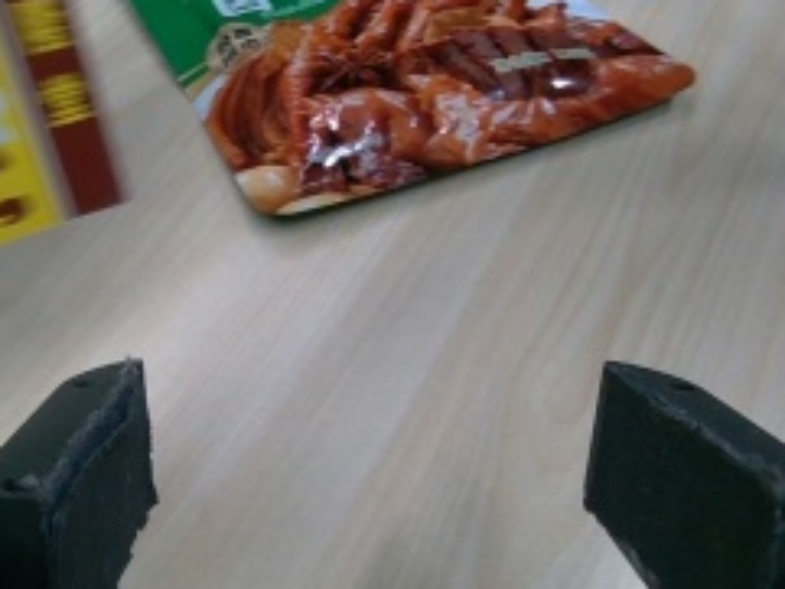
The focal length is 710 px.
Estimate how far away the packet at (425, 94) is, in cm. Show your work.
Actual size ≈ 16.8 cm
Edges: (187, 94), (675, 94)
Size in pixels = 675 - 187 = 488 px
Distance = focal length × actual size / size in pixels = 710 × 16.8 / 488 = 24.4 cm
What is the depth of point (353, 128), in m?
0.227
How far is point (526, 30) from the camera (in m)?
0.256
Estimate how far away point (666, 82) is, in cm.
23.8
